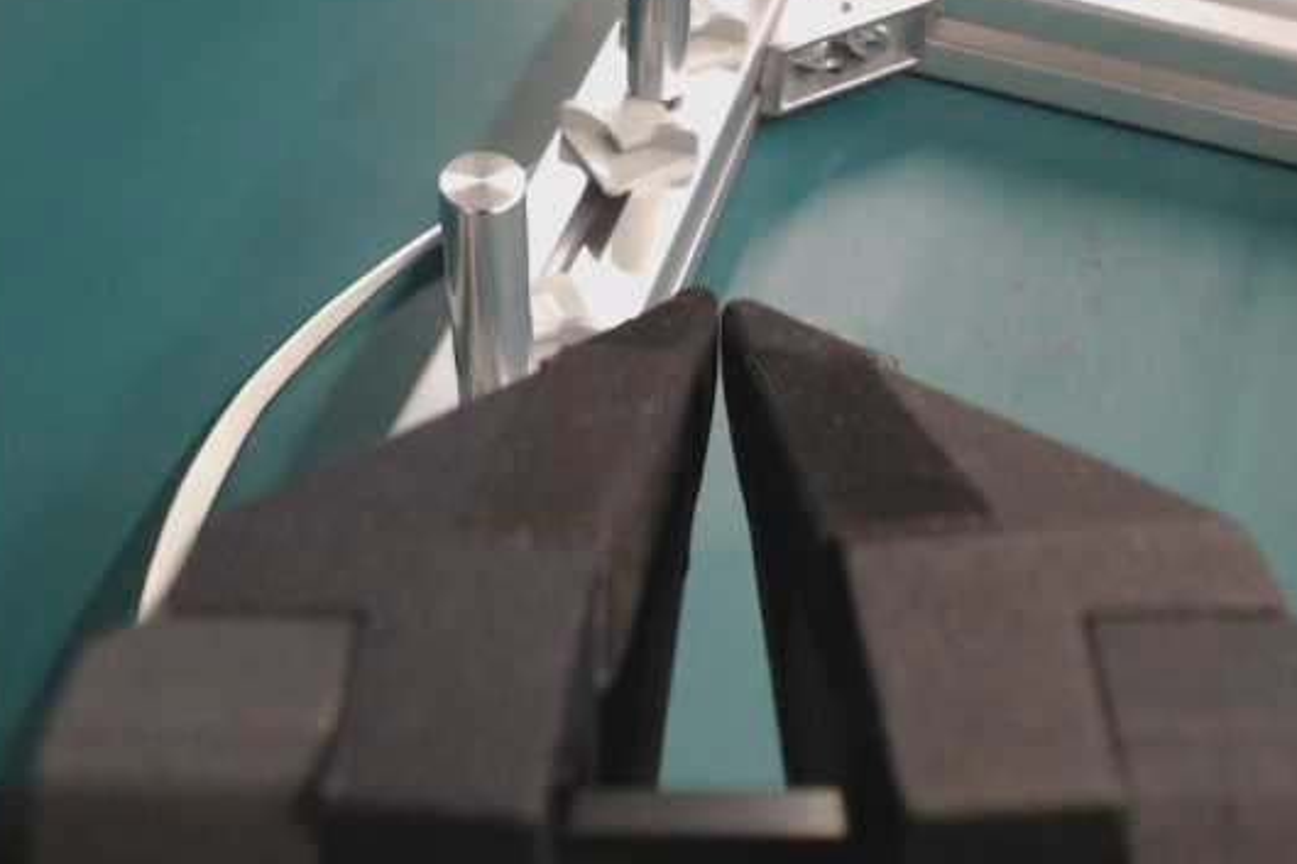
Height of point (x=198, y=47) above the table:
0.0 cm
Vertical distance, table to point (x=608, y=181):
3.2 cm
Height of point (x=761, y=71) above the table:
1.9 cm
